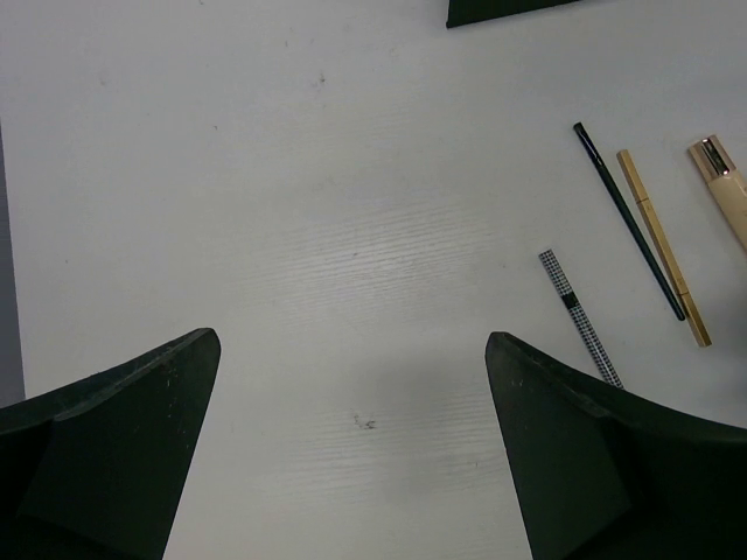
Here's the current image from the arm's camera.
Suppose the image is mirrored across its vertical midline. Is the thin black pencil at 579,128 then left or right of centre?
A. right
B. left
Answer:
B
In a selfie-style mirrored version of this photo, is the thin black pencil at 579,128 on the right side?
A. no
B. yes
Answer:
A
